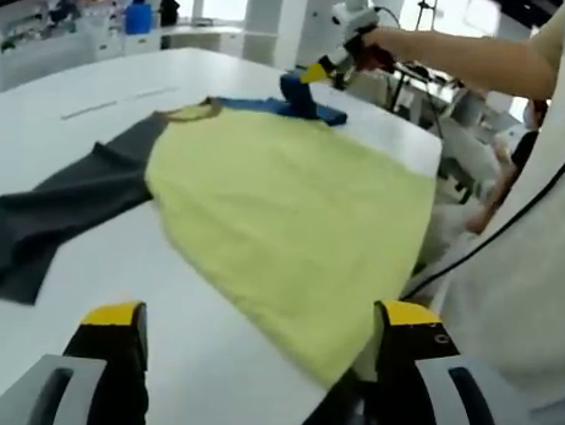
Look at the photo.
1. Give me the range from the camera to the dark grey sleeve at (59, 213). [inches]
about 7.5 inches
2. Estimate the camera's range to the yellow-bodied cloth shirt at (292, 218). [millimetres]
about 262 millimetres
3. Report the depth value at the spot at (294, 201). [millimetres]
about 283 millimetres
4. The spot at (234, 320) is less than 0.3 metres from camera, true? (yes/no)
yes
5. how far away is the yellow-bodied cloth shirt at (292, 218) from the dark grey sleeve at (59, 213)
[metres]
about 0.243 metres
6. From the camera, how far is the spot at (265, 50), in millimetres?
about 3580 millimetres
